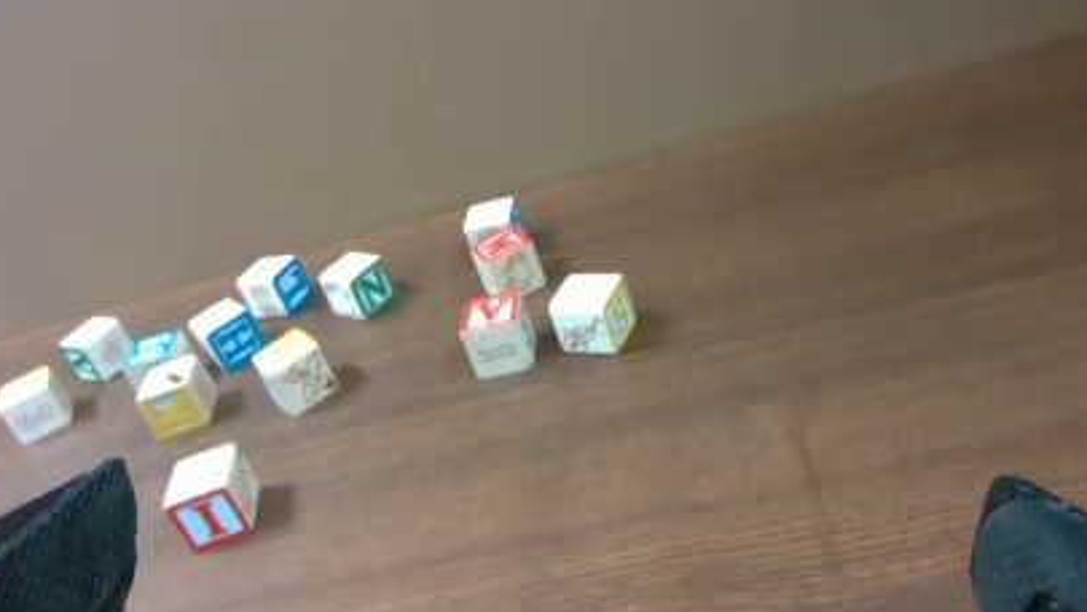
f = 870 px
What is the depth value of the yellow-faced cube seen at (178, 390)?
0.475 m, roughly.

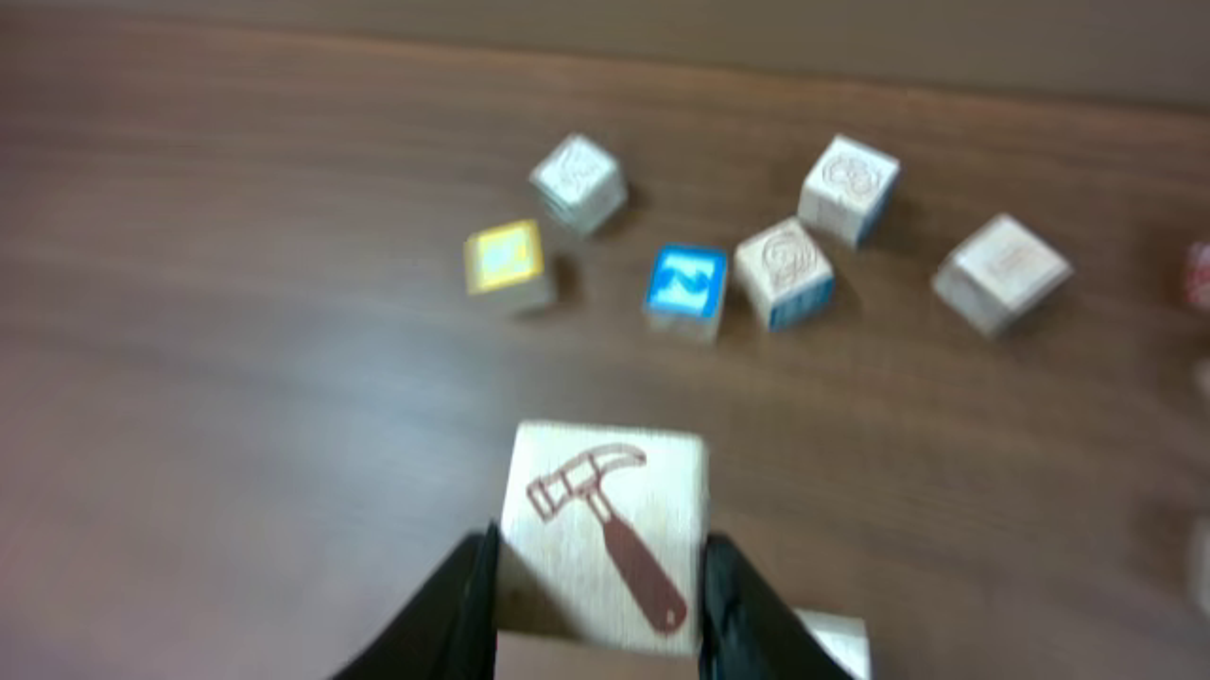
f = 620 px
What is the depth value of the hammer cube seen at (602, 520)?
0.089 m, roughly.

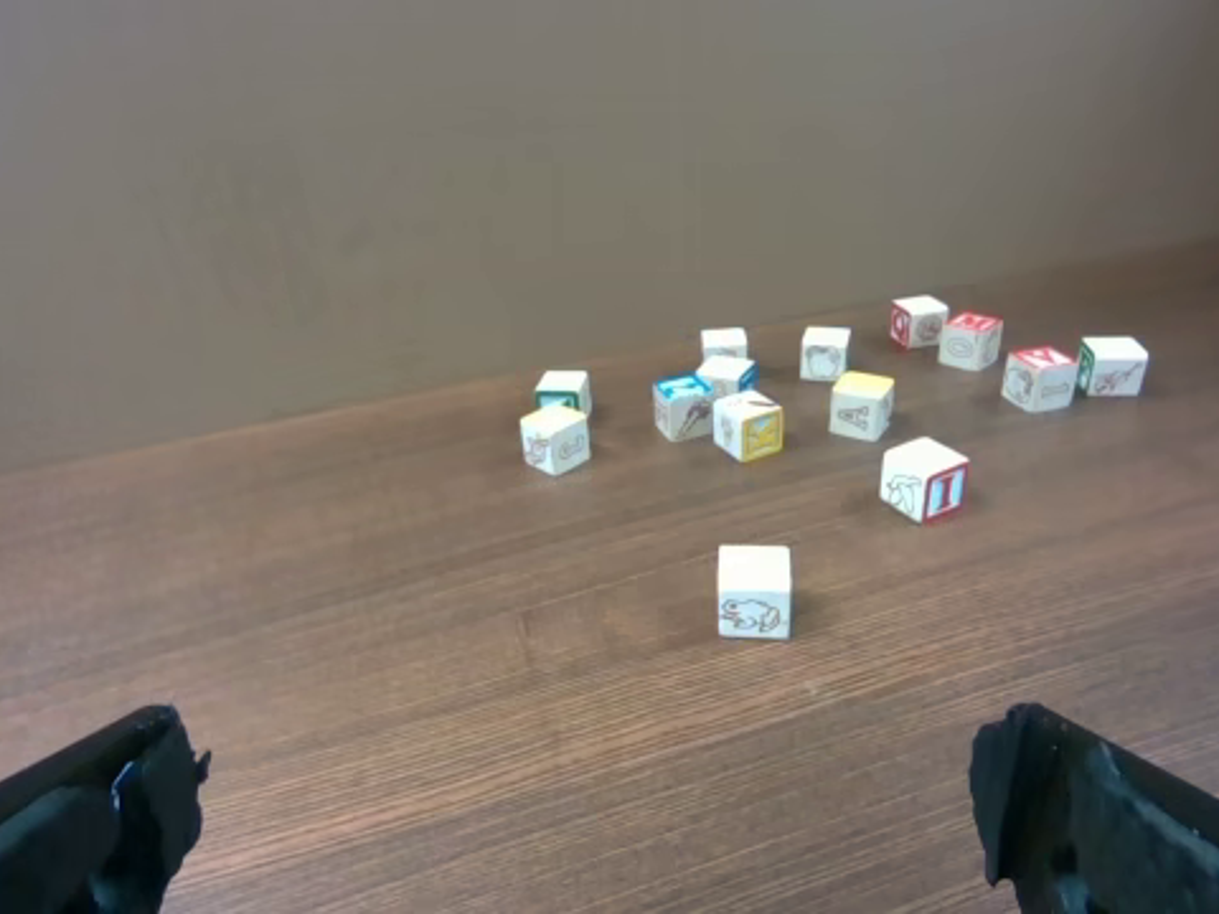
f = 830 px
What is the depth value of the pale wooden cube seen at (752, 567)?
0.359 m, roughly.

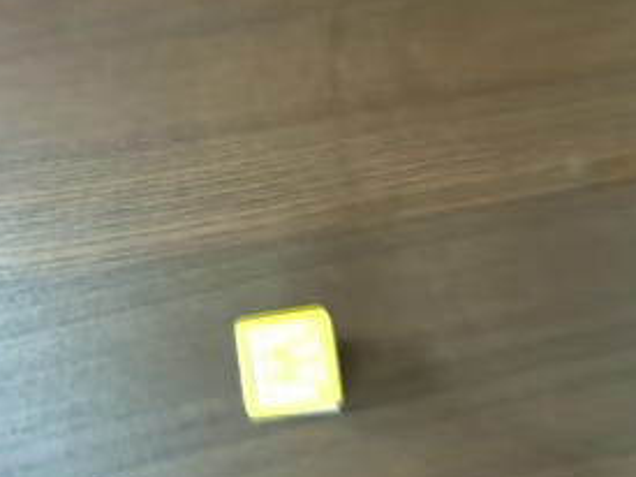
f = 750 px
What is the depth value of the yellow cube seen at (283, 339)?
0.235 m, roughly.

